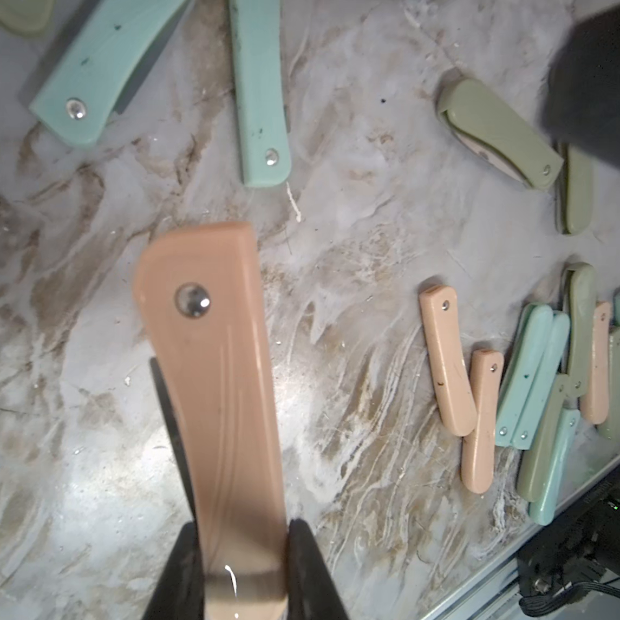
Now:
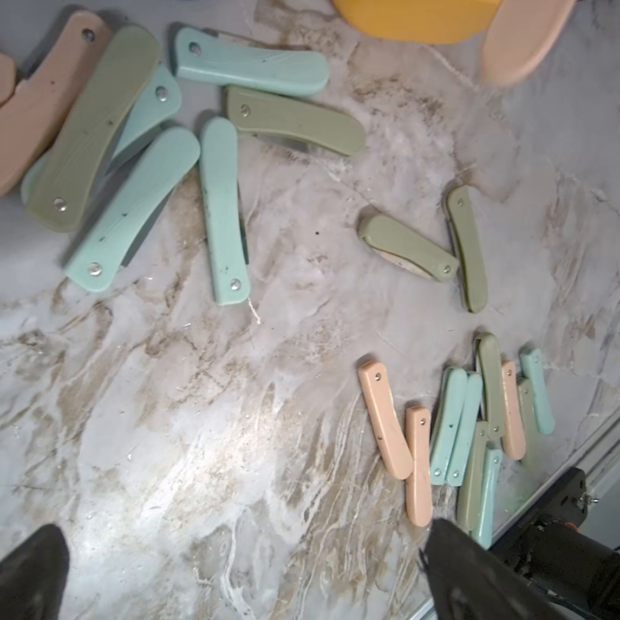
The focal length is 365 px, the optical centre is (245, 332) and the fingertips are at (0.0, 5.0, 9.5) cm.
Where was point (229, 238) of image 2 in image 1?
[266, 87]
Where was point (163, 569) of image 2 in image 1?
[169, 522]
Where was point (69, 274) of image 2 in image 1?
[40, 113]
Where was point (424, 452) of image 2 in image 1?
[490, 406]
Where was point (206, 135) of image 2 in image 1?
out of view
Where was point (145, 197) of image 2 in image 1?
[147, 4]
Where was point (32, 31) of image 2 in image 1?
out of view
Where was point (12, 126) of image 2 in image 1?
out of view
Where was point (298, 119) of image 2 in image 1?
out of view
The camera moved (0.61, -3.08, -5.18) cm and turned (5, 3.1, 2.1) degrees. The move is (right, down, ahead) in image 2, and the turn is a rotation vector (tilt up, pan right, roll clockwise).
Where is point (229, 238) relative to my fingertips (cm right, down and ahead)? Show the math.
In image 1: (266, 87)
Lens distortion: small
With the camera's turn undone = (266, 87) rotated by (-5, -3.1, -2.1) degrees = (238, 131)
Shift in y = 131 - 238 = -107 px
Pixels from centre = 131 - 332 = -201 px
Depth = (focal length * move down - pixels from centre * move ahead) / shift = (365 * (-3.08) - (-201) * (-5.18)) / (-107) = (-1124.2 - 1041.18) / (-107) = -2165.38 / (-107) = 20.2 cm
Right of the camera: about -0.9 cm
Down from the camera: about -4.9 cm
Offset = (right, down, depth) - fingertips = (-0.9, -4.9, 20.2) - (0.0, 5.0, 9.5) = (-0.9, -9.9, 10.7) cm
If I closed now, would that point be between the fingertips? no
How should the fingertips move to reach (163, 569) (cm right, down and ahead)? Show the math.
In image 1: (169, 522)
Lens distortion: small, but non-square pixels can throw off triangulation
Depth by eye: about 22.8 cm
Right of the camera: about -5.1 cm
Down from the camera: about 13.9 cm
Offset = (right, down, depth) - fingertips = (-5.1, 13.9, 22.8) - (0.0, 5.0, 9.5) = (-5.1, 8.9, 13.3) cm
If I closed now, would that point be between the fingertips? no
